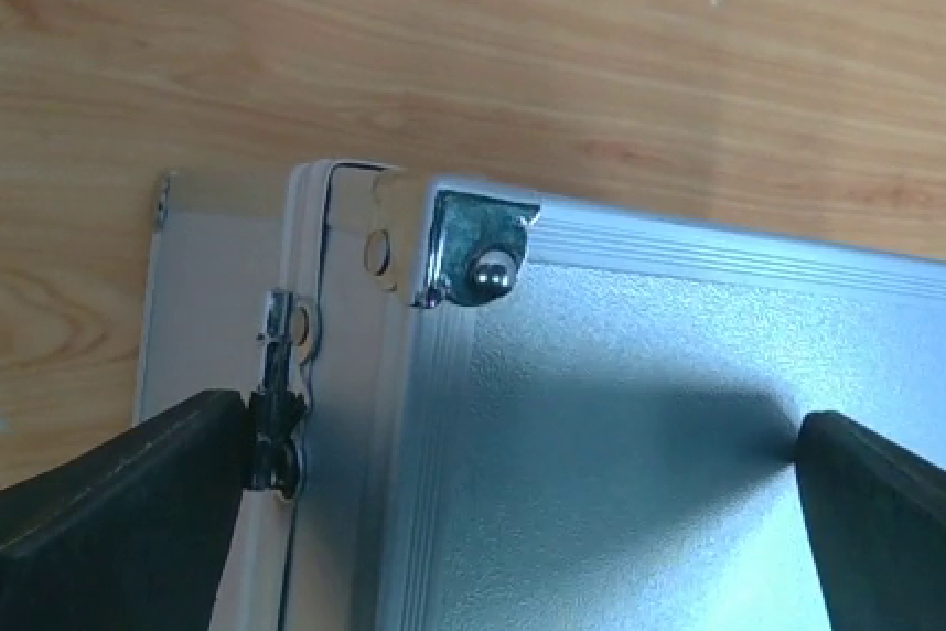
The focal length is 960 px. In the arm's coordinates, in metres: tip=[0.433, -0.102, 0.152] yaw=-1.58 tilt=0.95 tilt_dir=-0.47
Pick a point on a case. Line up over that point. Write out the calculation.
Case: pixel (521, 625)
Spot straight below the gripper: (517, 417)
Error right in the image ≈ -0.009 m
Error up in the image ≈ -0.025 m
Image right, in the arm's axes = (cos(yaw), sin(yaw)) = (cos(-1.58), sin(-1.58)) = (-0.009, -1.000)
Image up, in the arm's axes = (-sin(yaw), cos(yaw)) = (1.000, -0.009)
Move = error right * image right + error up * image up = -0.009 * (-0.009, -1.000) + (-0.025) * (1.000, -0.009) = (-0.025, 0.009) m
Target = tip + move = (0.433, -0.102) + (-0.025, 0.009) = (0.408, -0.093) m
Distance to move = sqrt((-0.025)^2 + 0.009^2) = 0.027 m
Lined up already (within 0.02 m)? 0.027 >= 0.02, so no
